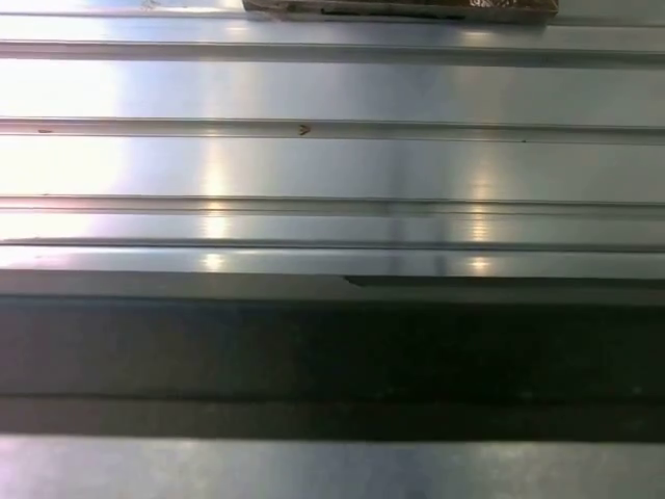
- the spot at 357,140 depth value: 9 inches
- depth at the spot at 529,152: 9 inches
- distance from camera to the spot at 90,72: 8 inches
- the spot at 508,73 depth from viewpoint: 8 inches
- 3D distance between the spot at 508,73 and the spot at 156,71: 7 inches
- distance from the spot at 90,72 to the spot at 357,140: 6 inches
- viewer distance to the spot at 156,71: 8 inches
